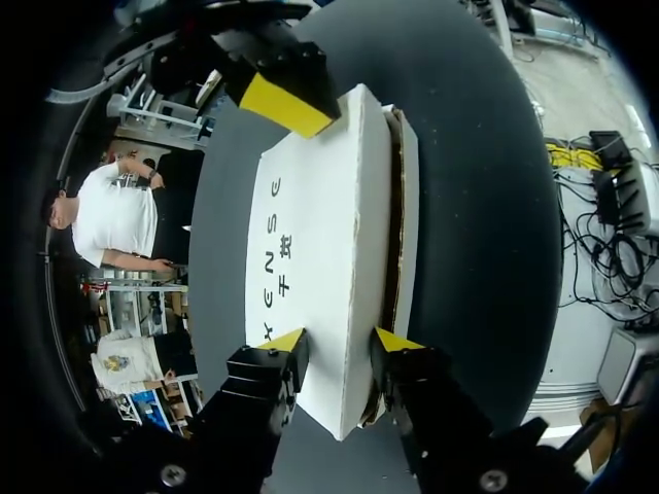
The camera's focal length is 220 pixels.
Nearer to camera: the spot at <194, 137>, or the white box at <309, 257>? white box at <309, 257>
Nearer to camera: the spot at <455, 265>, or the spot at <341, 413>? spot at <341, 413>
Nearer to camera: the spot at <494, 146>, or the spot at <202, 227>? spot at <494, 146>
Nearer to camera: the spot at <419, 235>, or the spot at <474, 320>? spot at <474, 320>
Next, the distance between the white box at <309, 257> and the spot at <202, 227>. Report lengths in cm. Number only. 45
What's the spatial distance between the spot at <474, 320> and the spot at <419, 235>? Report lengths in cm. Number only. 7
